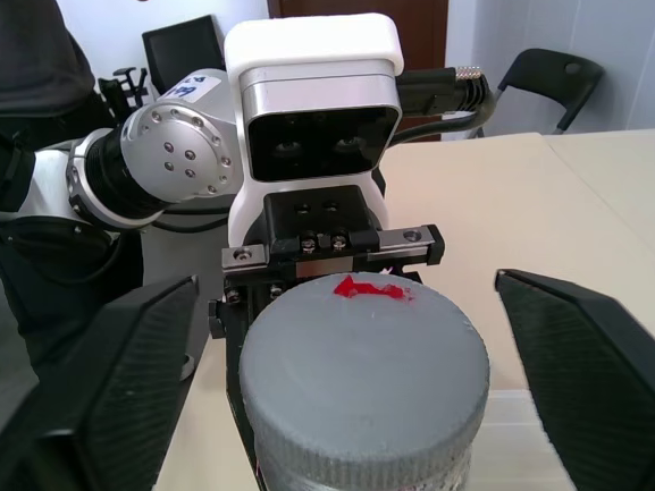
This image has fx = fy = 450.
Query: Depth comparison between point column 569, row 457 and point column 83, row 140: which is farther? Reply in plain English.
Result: Of the pair point column 569, row 457 and point column 83, row 140, the one farther out is point column 83, row 140.
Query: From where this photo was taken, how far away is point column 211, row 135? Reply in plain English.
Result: Point column 211, row 135 has a depth from the camera of 225 millimetres.
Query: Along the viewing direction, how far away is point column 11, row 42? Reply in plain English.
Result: Point column 11, row 42 has a depth from the camera of 848 millimetres.
